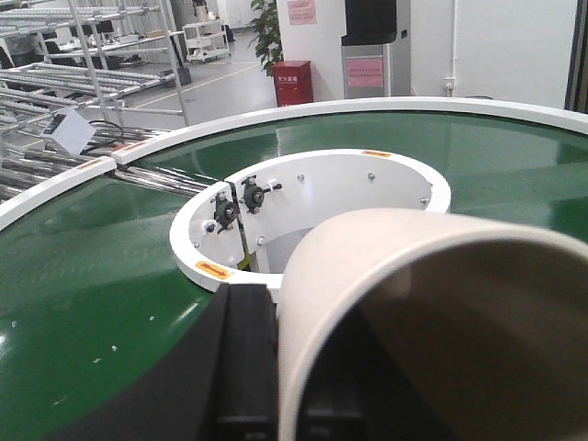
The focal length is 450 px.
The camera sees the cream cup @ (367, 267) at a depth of 3.6 in.
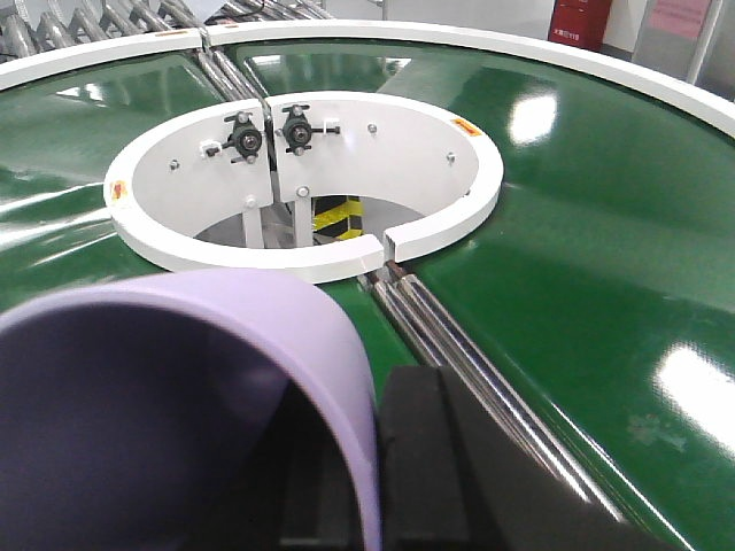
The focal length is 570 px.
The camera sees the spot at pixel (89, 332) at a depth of 5.2 in.
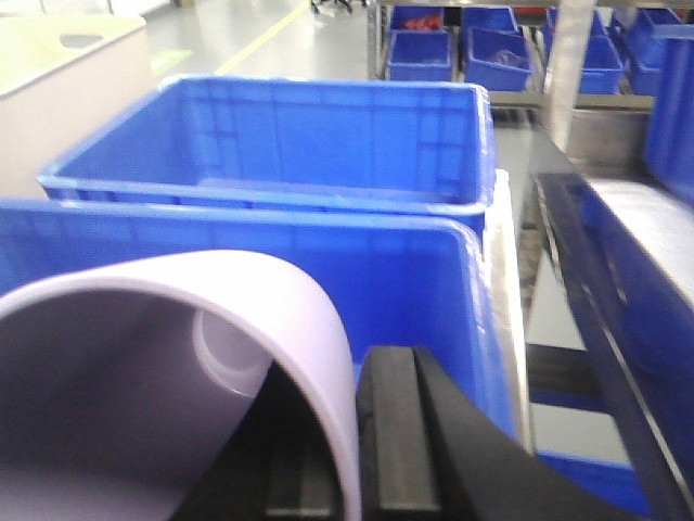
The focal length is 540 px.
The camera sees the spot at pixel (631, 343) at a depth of 19.2 in.
